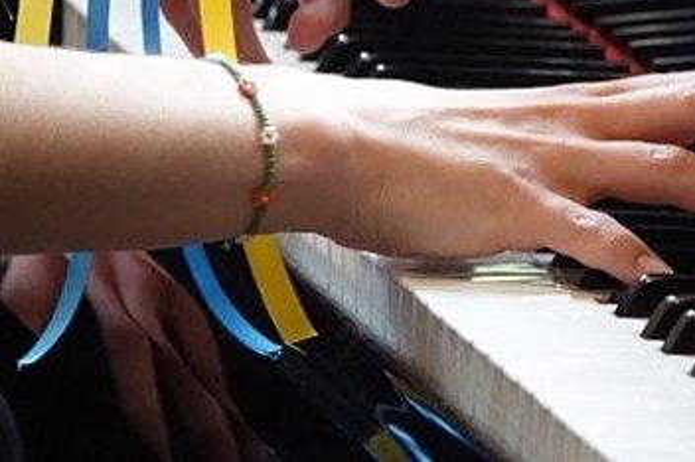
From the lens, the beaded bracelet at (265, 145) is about 127.8 centimeters away.
